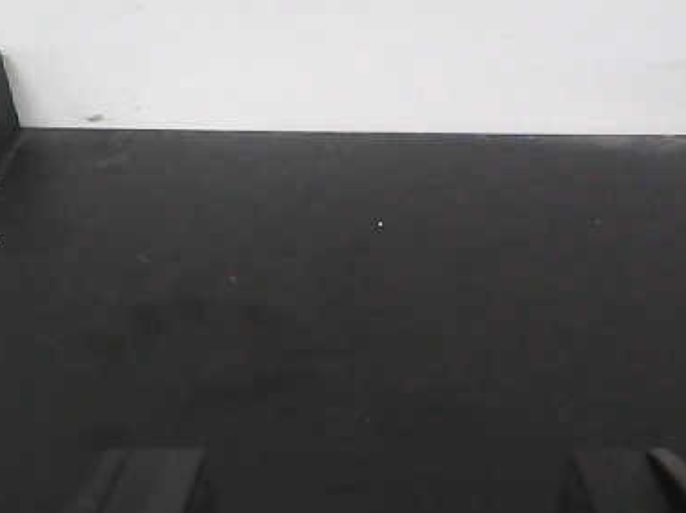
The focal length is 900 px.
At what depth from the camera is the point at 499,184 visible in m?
0.69

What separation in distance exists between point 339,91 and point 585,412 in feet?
1.12

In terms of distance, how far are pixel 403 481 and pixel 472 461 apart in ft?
0.13

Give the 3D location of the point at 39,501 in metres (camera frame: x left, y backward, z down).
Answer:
(0.150, -0.452, 0.121)

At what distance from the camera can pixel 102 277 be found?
23.31 inches

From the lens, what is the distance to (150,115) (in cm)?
73.5

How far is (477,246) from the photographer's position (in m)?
0.62

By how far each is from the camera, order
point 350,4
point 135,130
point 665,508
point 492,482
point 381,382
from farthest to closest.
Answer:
point 135,130, point 350,4, point 381,382, point 492,482, point 665,508

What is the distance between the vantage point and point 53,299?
1.888 ft

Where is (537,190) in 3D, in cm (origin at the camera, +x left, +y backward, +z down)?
(-14.8, -68.1, -5.1)

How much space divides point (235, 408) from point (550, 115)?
384mm

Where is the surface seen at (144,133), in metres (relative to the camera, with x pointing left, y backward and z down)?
(0.160, -0.738, -0.099)

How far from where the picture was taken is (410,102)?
0.73 metres

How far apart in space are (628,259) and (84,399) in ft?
1.20

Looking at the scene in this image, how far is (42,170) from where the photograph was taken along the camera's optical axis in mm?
692

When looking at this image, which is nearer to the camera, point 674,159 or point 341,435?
point 341,435

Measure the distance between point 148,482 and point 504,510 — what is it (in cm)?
37.3

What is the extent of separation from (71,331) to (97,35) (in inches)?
10.15

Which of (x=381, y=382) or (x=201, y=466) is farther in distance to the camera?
(x=381, y=382)

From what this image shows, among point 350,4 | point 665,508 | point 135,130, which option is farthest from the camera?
point 135,130

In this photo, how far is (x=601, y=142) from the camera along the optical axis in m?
0.74

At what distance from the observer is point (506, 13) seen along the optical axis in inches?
26.92

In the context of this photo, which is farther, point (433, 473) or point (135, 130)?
point (135, 130)
